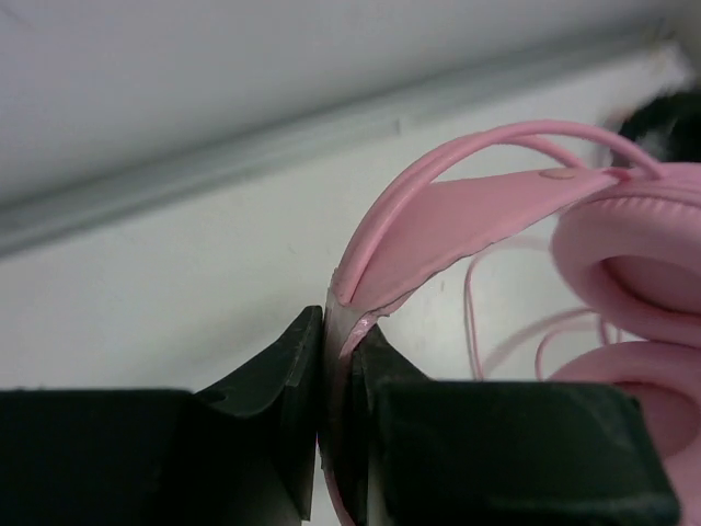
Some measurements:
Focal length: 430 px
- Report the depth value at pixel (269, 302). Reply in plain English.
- The z-distance from the camera to pixel (269, 302) is 482mm.
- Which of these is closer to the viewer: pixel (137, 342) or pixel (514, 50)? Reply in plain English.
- Of pixel (514, 50) and pixel (137, 342), the one nearer the lens is pixel (137, 342).
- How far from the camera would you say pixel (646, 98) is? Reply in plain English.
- Pixel (646, 98) has a depth from the camera of 643mm.
